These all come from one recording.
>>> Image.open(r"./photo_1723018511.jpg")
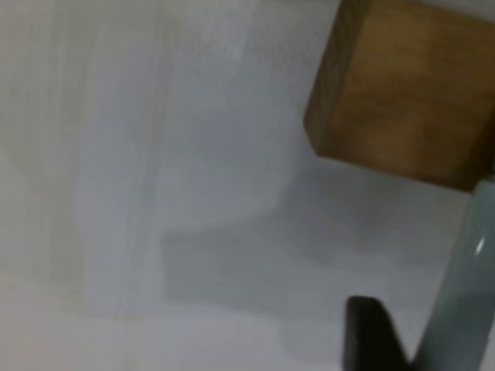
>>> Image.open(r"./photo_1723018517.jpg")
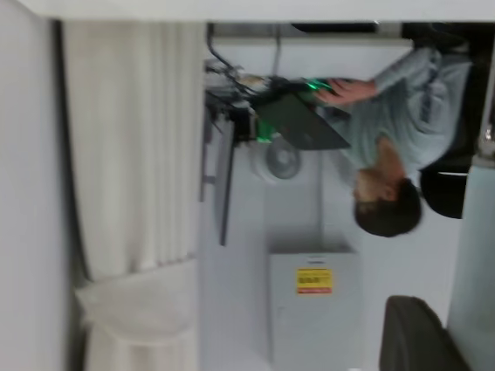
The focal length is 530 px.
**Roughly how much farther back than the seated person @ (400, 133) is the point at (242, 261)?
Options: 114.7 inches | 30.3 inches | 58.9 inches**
58.9 inches

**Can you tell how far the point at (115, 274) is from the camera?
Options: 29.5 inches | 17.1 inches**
29.5 inches

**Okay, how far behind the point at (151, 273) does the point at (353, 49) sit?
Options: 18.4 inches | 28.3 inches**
18.4 inches

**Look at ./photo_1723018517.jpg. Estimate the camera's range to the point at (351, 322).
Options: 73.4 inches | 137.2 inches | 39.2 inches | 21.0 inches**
137.2 inches

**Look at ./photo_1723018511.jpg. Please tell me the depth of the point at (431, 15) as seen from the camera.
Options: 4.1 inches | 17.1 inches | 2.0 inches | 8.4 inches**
4.1 inches

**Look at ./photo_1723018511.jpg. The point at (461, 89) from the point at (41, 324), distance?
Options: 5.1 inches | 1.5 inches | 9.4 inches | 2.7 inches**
5.1 inches

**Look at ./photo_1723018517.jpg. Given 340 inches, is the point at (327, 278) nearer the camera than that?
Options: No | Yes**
Yes

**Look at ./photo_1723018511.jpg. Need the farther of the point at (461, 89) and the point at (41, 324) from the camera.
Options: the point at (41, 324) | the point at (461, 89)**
the point at (41, 324)

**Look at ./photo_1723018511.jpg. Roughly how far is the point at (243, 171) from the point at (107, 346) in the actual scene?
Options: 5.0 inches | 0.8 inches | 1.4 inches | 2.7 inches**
2.7 inches

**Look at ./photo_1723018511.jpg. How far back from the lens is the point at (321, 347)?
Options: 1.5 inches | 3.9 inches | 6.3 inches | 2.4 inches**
6.3 inches

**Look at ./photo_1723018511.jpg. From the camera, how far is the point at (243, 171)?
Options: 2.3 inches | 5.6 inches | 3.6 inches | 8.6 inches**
5.6 inches

